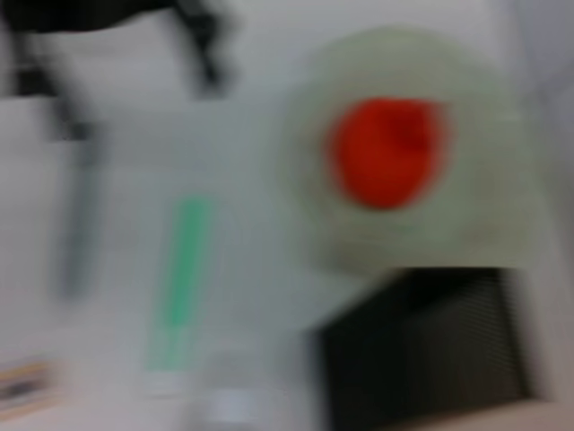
Q1. how far away is the point at (x=507, y=227) from the camera in this shot
A1. about 47.6 cm

Q2. how far away is the point at (x=376, y=166) from the camera in this shot
A2. about 39.8 cm

Q3. how far away is the point at (x=254, y=54) from the camera in this shot
A3. about 46.7 cm

Q4. how far away is the point at (x=148, y=401) from the camera in this shot
A4. about 30.8 cm

